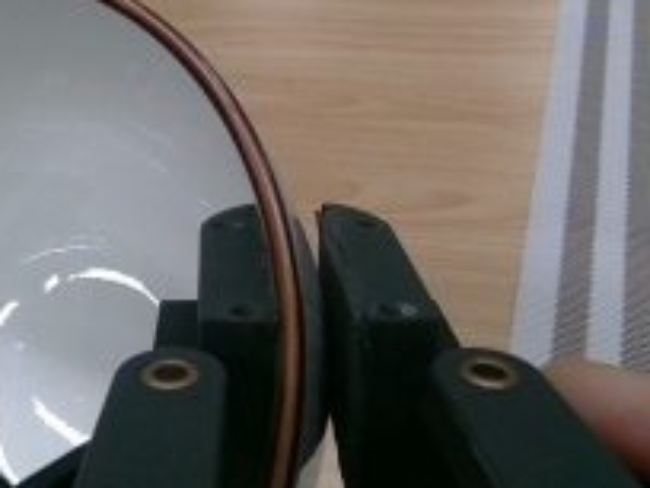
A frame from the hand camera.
Q: What's the distance to the spot at pixel (224, 352) from the camera position?
A. 78 millimeters
B. 118 millimeters
C. 276 millimeters
D. 181 millimeters
A: A.
Q: Distance of the spot at pixel (237, 27) relative to the spot at pixel (489, 180)?
A. 204 millimeters
B. 123 millimeters
C. 74 millimeters
D. 338 millimeters
A: A.
Q: So how far away from us is the spot at pixel (406, 441) in this picture?
A. 164 millimeters
B. 80 millimeters
A: B.
